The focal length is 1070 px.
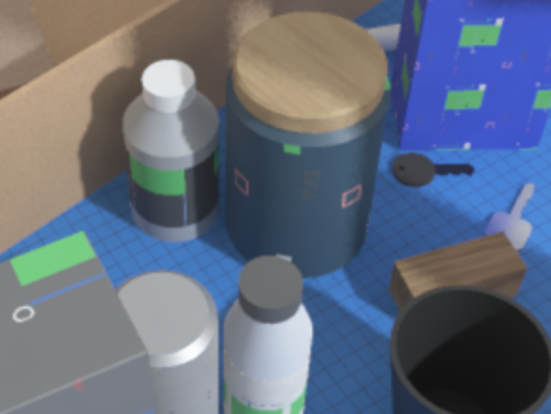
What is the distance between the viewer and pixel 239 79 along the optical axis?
571 mm

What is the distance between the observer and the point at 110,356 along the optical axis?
397 millimetres

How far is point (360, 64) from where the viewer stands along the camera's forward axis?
579 millimetres

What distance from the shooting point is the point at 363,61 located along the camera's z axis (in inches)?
22.88

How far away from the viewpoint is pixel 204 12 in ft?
2.215

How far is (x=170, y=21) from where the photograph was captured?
25.80 inches
